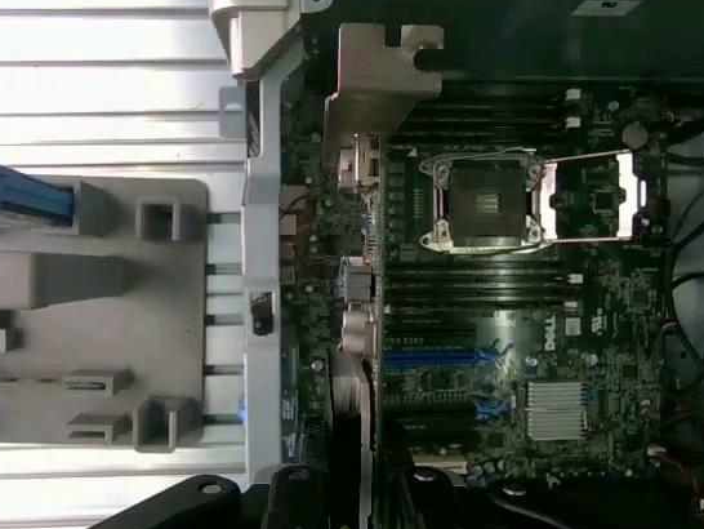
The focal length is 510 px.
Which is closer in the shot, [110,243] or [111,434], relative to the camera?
[111,434]

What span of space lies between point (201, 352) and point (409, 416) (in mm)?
167

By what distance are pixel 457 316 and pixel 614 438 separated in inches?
6.26

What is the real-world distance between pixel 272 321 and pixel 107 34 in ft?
0.988

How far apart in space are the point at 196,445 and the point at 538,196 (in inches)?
12.80

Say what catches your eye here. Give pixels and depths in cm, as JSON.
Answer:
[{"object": "processor socket", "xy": [499, 201], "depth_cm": 38.9}, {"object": "gpu", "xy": [353, 483], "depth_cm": 13.3}]

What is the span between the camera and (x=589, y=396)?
396 millimetres

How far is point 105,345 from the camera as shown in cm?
38.0

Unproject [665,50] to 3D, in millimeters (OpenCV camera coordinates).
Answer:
(205, -139, 343)

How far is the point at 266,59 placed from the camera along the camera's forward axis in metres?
0.237

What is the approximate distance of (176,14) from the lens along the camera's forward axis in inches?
15.42

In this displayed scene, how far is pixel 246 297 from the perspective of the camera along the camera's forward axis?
0.229 metres

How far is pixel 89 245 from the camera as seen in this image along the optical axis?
1.242 ft

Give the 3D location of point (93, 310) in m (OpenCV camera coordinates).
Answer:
(-0.199, 0.035, 0.379)

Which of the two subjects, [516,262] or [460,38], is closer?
[460,38]

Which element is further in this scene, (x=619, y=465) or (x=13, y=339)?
(x=619, y=465)

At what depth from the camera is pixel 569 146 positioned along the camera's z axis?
39.4 cm

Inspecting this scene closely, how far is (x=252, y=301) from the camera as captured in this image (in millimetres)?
229
